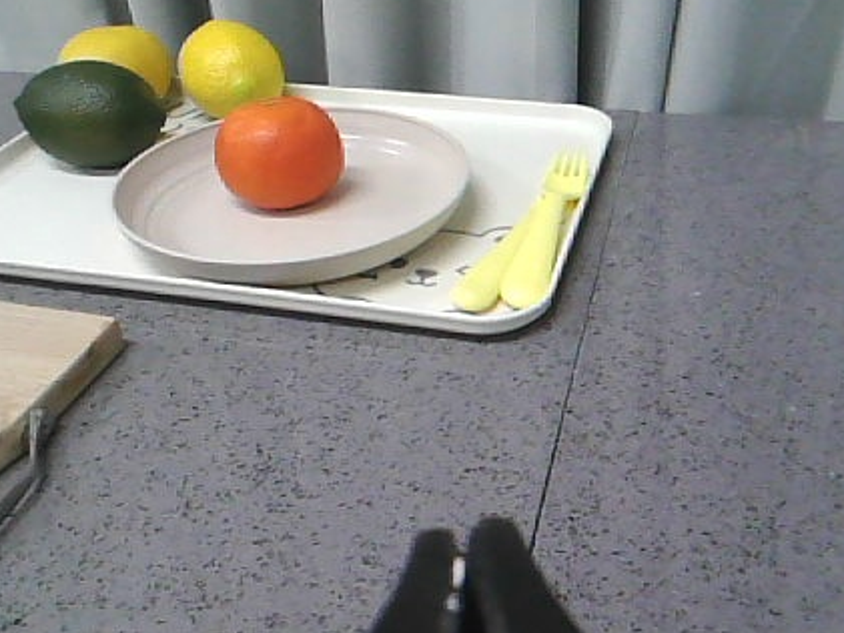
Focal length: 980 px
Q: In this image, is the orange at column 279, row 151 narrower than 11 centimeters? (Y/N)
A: Y
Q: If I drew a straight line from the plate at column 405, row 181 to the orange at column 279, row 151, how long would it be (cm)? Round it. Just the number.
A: 9
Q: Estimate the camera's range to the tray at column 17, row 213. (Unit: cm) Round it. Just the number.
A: 58
